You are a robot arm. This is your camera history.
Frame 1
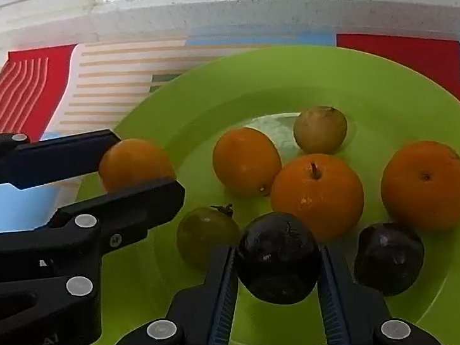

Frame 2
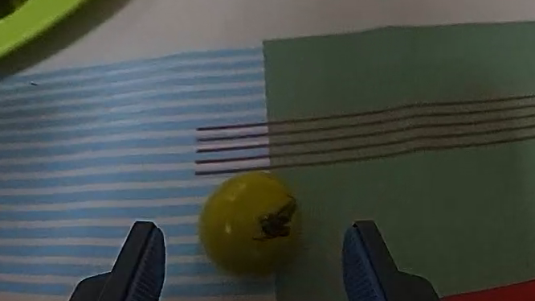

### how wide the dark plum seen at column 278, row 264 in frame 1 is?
About 25 mm

